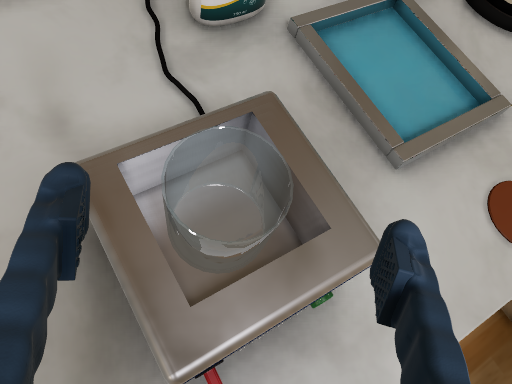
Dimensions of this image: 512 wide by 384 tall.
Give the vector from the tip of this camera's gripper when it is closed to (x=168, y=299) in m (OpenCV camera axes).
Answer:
(-0.048, 0.055, 0.079)

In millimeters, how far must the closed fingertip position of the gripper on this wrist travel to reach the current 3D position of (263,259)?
170

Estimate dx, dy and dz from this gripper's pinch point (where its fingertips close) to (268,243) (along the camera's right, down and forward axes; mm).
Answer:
(18, 31, 171)

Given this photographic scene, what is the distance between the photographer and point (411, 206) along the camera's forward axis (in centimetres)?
44.9

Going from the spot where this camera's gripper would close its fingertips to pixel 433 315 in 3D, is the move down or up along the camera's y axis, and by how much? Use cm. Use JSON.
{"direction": "down", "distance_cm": 2.4}

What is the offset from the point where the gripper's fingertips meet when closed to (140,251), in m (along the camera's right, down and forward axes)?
(-0.069, 0.026, 0.089)

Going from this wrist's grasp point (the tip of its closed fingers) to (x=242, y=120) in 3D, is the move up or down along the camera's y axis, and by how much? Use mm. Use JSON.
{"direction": "up", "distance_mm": 74}

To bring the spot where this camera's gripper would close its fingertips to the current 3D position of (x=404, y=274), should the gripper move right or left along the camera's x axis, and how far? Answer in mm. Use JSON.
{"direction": "right", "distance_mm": 60}

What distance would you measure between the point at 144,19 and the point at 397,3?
36.2cm

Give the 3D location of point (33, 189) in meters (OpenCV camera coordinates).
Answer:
(-0.213, -0.002, 0.383)

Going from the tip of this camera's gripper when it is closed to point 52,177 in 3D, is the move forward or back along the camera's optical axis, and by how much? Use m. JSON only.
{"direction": "back", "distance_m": 0.027}

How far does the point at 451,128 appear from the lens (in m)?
0.484

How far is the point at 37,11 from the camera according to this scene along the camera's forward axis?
478 millimetres

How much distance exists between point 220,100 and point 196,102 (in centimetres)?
3.0

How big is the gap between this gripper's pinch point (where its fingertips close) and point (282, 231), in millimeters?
182

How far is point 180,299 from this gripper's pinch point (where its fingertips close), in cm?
10.5

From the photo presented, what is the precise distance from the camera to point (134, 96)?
1.473 feet

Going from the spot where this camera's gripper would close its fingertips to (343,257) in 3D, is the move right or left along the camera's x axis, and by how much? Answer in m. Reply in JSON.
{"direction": "right", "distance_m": 0.071}

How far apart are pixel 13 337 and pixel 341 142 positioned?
1.393 feet

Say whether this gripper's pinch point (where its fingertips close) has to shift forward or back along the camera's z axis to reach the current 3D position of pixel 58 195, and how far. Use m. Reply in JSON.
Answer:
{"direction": "back", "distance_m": 0.034}
